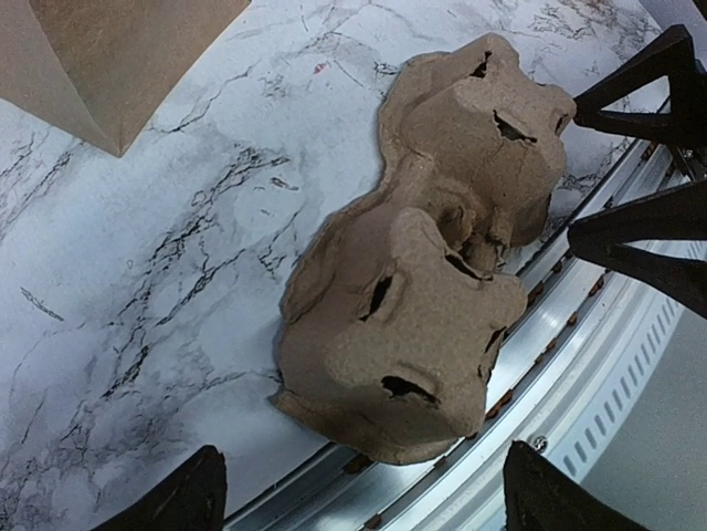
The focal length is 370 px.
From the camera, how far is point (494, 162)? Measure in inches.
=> That's 5.7 in.
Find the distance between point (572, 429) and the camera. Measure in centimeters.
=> The depth is 17.5 cm.
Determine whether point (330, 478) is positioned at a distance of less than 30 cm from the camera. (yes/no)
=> Yes.
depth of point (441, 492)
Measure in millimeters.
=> That's 152 mm.
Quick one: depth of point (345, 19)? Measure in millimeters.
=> The depth is 183 mm.
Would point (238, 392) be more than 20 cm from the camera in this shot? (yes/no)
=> No.
